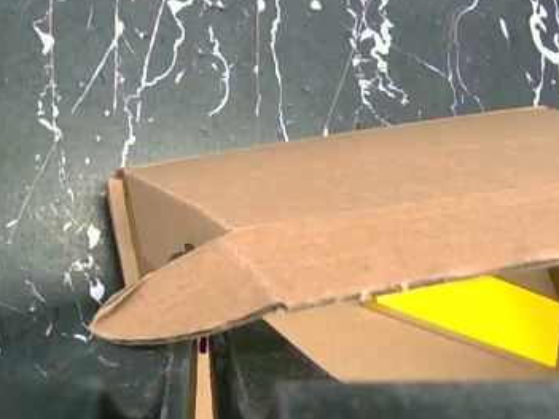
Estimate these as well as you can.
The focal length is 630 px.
the surface at (349, 90) / the surface at (488, 293) distance - 0.11m.
the surface at (234, 327) z-depth - 0.10m.
the surface at (39, 308) camera range - 0.24m.
spatial distance the surface at (257, 31) to the surface at (234, 327) - 0.21m.
